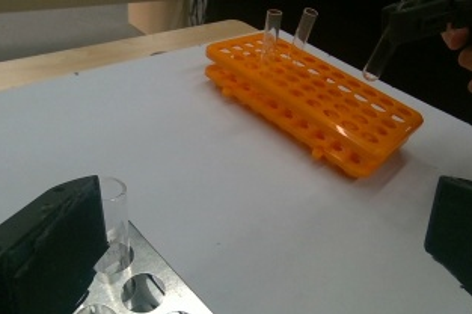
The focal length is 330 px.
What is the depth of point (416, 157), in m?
0.390
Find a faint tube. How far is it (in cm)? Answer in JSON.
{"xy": [276, 15], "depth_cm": 32.2}
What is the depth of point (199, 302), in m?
0.144
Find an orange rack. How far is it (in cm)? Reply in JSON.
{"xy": [353, 124], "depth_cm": 32.8}
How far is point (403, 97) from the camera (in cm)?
49.6
